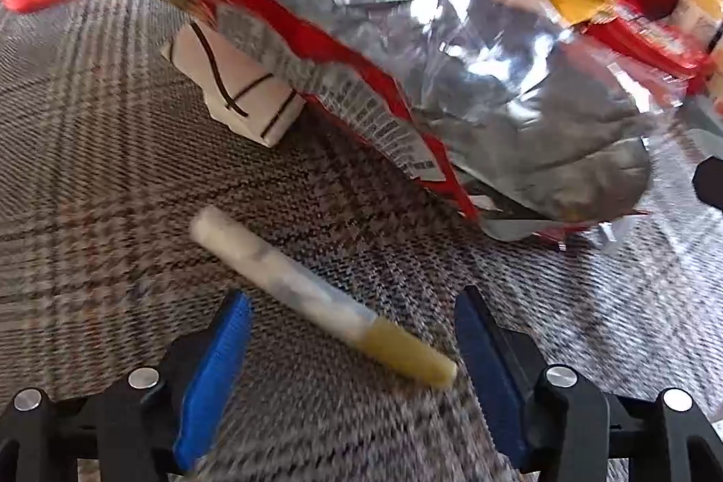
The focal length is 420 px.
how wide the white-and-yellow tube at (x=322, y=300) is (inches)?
0.5 inches
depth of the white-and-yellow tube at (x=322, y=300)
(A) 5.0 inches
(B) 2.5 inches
A
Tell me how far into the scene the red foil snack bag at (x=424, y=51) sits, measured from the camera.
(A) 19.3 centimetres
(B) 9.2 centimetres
B
